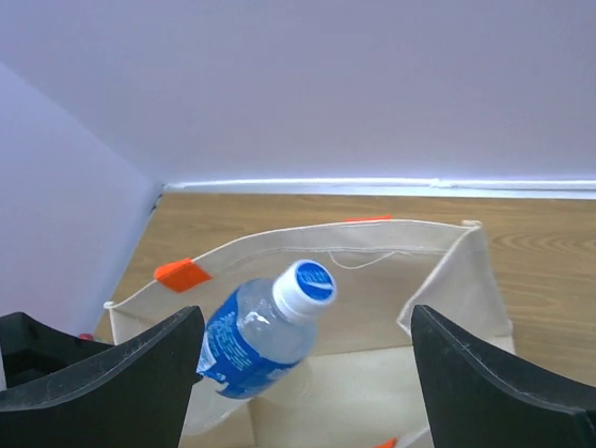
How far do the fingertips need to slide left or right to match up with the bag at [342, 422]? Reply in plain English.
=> In the left-right direction, the bag is displaced from the claw by 1.2 inches right.
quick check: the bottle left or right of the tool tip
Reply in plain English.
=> To bring the tool in line with the bottle, nudge it left.
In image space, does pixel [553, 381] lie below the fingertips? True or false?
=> True.
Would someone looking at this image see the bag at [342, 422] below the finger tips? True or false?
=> True.
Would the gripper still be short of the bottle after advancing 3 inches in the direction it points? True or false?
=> false
